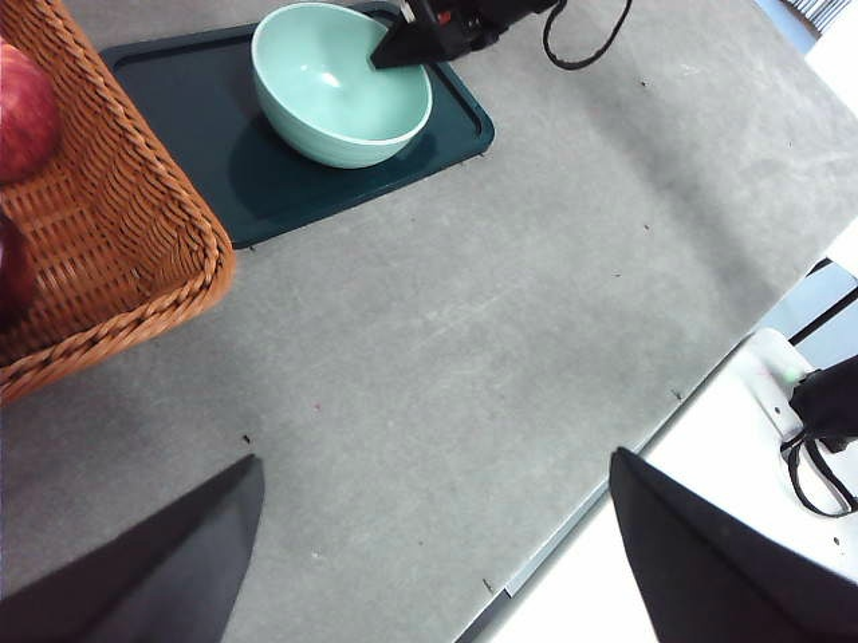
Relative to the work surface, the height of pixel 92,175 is 2.5 cm.
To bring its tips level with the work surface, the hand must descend 22.6 cm.
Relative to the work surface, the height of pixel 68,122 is 3.2 cm.
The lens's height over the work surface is 33.9 cm.
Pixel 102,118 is 5.3 cm above the work surface.
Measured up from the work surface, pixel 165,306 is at 6.1 cm.
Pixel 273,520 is 0.0 cm above the work surface.
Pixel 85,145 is 3.3 cm above the work surface.
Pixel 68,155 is 1.7 cm above the work surface.
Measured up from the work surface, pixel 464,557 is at 0.0 cm.
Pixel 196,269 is 5.3 cm above the work surface.
